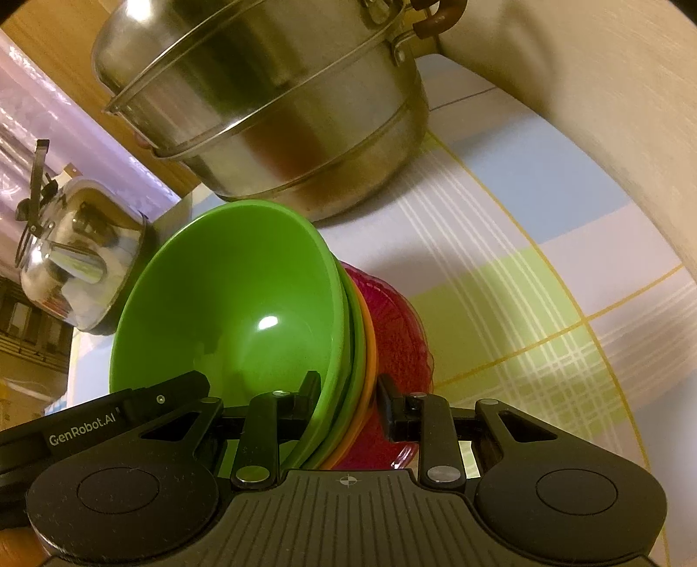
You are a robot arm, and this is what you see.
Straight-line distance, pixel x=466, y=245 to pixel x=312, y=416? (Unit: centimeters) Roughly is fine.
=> ~20cm.
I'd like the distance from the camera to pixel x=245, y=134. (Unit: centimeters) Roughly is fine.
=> ~21cm.
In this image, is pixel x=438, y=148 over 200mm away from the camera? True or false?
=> True.
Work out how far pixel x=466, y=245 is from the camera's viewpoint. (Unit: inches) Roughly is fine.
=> ~10in.
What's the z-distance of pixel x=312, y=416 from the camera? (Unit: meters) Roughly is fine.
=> ~0.09m.
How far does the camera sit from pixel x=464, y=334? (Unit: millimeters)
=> ~218mm.
